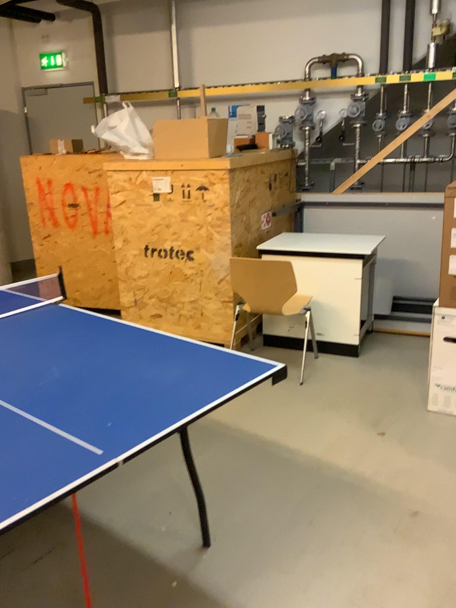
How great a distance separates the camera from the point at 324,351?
4.07 m

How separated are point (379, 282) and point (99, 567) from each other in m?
3.39

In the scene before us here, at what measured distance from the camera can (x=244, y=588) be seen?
6.43 feet

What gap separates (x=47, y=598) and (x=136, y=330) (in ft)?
3.41

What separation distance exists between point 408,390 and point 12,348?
2316mm

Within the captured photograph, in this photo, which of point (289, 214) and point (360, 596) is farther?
point (289, 214)

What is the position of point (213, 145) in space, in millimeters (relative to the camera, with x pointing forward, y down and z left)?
(4073, -1150, 107)

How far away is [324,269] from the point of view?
386 cm

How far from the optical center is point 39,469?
1378mm

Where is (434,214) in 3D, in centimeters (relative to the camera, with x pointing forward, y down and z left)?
(464, -74, -171)

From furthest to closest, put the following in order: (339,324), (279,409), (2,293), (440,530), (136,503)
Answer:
(339,324)
(279,409)
(2,293)
(136,503)
(440,530)

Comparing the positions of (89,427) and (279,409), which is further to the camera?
(279,409)

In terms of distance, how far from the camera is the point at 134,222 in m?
4.10

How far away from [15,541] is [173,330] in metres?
2.18

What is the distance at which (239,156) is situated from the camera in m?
4.05

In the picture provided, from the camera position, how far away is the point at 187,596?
6.34 ft

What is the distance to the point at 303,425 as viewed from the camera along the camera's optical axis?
3.05 metres

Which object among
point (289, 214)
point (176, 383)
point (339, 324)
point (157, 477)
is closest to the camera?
point (176, 383)

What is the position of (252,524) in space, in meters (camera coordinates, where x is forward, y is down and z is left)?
(2.28, 0.91, -0.10)

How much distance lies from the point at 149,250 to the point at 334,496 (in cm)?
232

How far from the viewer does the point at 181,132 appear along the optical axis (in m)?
3.86

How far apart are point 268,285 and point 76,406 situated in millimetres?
1919

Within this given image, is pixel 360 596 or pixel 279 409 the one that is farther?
pixel 279 409
